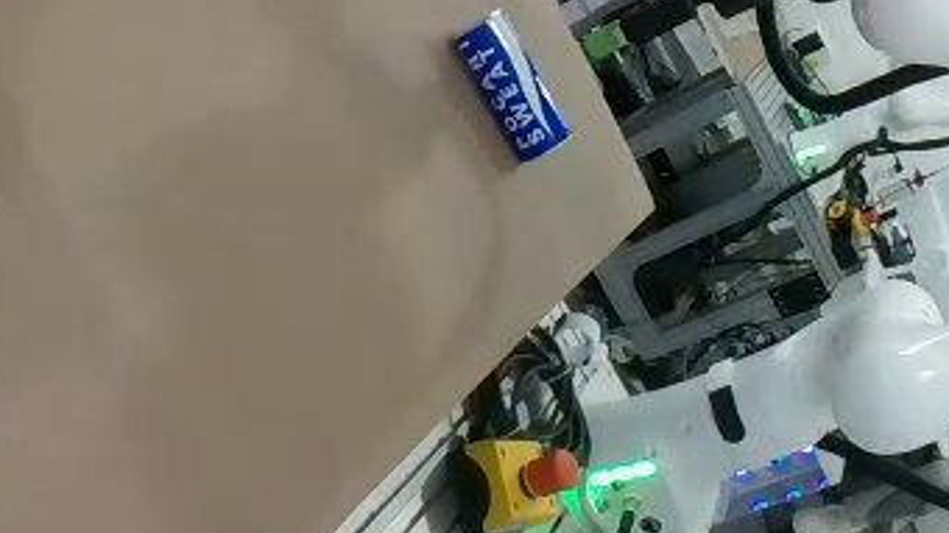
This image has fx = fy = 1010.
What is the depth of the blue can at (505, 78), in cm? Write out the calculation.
Real size ≈ 13.1 cm
Endpoints: (475, 27), (550, 151)
Size in pixels = √((550 - 475)² + (151 - 27)²) = 145 px
Distance = focal length · real size / size in pixels = 1010 · 13.1 / 145 = 91.2 cm
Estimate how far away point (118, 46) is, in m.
0.515
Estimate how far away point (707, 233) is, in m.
2.806
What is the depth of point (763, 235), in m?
3.015
